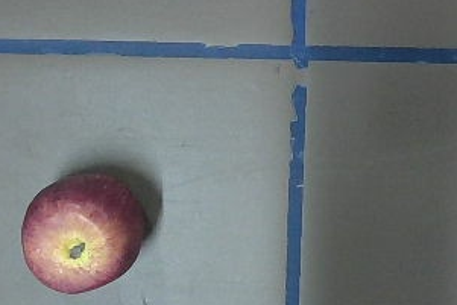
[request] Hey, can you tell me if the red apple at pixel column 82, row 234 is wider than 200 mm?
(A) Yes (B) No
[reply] (B) No
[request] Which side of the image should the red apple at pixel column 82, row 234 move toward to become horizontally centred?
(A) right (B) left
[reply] (A) right
